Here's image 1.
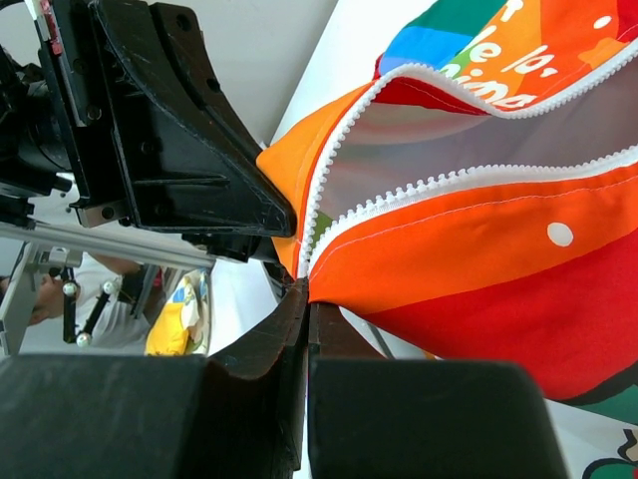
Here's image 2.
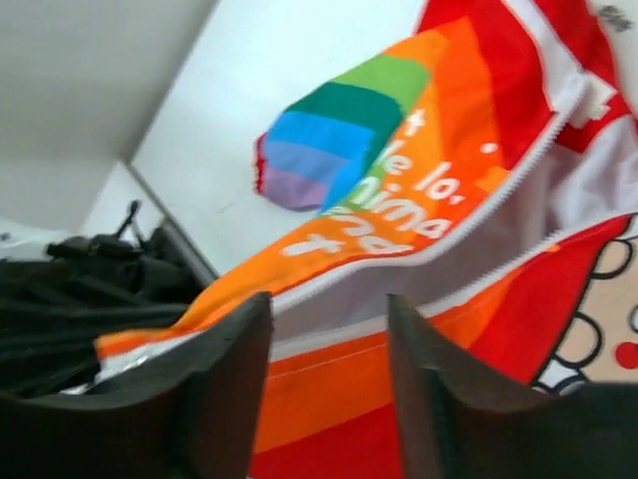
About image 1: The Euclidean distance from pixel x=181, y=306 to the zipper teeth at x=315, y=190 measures 732 mm.
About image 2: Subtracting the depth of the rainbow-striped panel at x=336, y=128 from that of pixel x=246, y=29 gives 207 mm.
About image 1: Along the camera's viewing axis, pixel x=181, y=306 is 800 mm out.
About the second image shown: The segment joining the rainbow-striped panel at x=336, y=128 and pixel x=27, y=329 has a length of 314 mm.
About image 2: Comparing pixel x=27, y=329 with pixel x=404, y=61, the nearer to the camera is pixel x=27, y=329.
